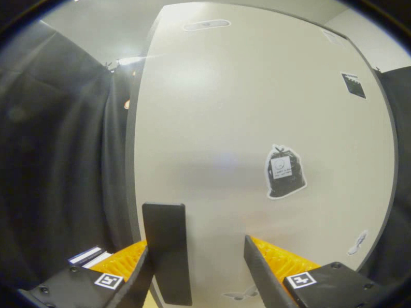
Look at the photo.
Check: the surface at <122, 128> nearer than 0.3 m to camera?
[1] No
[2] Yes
1
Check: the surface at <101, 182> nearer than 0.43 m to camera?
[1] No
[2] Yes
1
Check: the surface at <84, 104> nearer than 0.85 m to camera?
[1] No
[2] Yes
2
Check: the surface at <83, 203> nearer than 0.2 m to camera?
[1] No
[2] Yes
1
